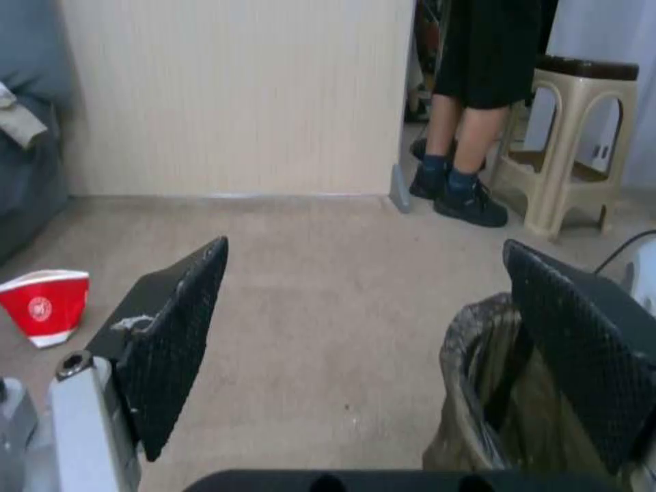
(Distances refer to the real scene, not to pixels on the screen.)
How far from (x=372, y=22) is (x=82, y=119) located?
3.246ft

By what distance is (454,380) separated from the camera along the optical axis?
13.08 inches

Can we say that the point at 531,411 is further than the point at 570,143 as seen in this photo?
No

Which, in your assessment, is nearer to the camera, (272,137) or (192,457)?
(192,457)

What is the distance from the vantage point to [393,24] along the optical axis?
3.766 ft

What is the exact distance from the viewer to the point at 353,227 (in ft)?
3.767

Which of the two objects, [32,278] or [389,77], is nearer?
[32,278]

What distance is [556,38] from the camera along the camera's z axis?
5.148 ft

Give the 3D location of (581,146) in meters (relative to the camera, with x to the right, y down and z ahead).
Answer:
(1.075, -0.327, 1.402)

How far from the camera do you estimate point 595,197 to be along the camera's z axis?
1.202 meters

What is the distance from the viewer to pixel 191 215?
112.4cm

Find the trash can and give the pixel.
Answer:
(478,383)

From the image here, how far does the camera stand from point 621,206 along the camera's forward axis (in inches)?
58.12

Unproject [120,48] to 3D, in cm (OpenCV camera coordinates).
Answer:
(-64.5, -47.1, 103.6)

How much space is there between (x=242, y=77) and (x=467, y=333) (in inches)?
39.58

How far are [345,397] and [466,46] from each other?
3.557ft

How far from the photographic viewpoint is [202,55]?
1.081 metres

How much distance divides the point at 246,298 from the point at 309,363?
232mm
